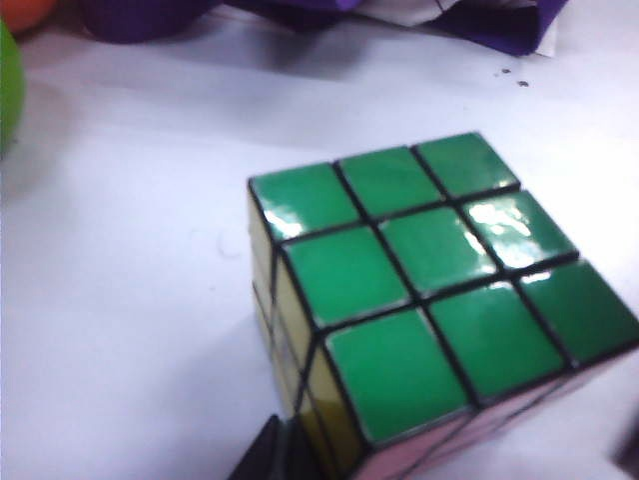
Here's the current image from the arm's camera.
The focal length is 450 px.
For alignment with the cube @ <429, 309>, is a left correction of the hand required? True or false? false
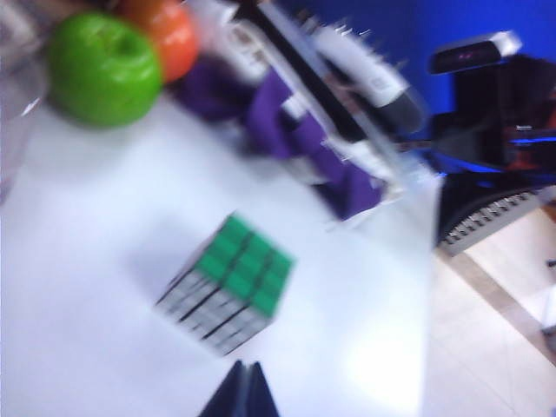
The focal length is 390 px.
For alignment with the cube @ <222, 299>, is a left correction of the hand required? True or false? true
